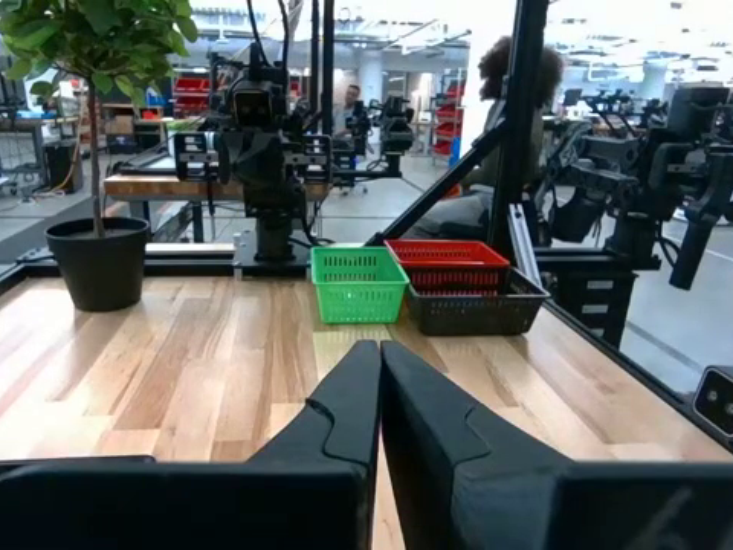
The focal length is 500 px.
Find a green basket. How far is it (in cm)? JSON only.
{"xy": [365, 292], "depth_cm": 60.1}
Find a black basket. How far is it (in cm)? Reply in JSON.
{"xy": [454, 312], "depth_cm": 57.7}
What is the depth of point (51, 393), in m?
0.45
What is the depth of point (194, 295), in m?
0.69
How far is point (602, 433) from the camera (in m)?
0.42
